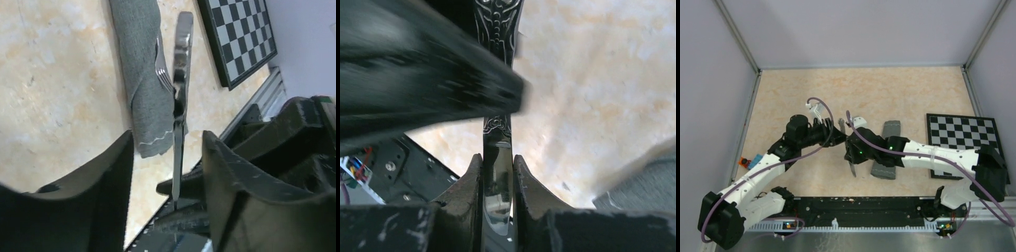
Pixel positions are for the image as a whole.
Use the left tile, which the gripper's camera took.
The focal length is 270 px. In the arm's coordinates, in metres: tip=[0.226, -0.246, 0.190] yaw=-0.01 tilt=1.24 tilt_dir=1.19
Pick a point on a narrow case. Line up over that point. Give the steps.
Narrow case: at (140, 33)
Where the gripper would land: (39, 147)
Offset right in the image ~ 0.095 m
Offset up in the image ~ 0.144 m
Image right, in the arm's axes = (cos(yaw), sin(yaw)) = (cos(-0.01), sin(-0.01)) = (1.000, -0.010)
Image up, in the arm's axes = (-sin(yaw), cos(yaw)) = (0.010, 1.000)
Move = offset right * image right + offset up * image up = 0.095 * (1.000, -0.010) + 0.144 * (0.010, 1.000) = (0.096, 0.143) m
Goal = tip + move = (0.226, -0.246) + (0.096, 0.143) = (0.322, -0.103) m
Length of the move = sqrt(0.096**2 + 0.143**2) = 0.172 m
Lined up before moving (within 0.02 m)? 0.172 >= 0.02, so no
